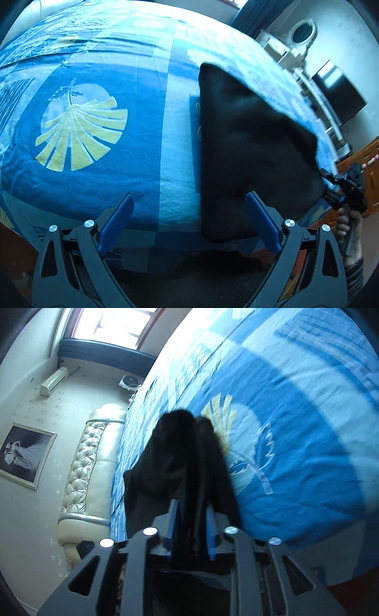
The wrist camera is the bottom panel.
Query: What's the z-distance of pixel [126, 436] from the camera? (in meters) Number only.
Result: 1.17
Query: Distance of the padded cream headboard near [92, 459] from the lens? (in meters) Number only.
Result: 1.27
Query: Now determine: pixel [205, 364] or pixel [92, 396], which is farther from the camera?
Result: pixel [92, 396]
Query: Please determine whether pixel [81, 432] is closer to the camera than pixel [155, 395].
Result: no
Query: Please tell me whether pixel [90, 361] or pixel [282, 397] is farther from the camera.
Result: pixel [90, 361]
